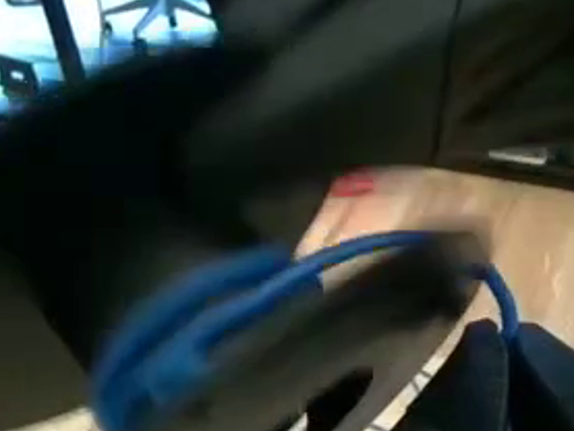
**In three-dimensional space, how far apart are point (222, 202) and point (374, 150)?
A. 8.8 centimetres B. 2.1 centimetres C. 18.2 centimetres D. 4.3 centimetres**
B. 2.1 centimetres

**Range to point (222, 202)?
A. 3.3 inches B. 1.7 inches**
A. 3.3 inches

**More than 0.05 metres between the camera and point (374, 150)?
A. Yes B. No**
A. Yes

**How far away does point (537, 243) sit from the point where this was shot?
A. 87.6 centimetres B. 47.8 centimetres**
B. 47.8 centimetres

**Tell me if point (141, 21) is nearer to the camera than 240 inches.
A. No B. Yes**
B. Yes

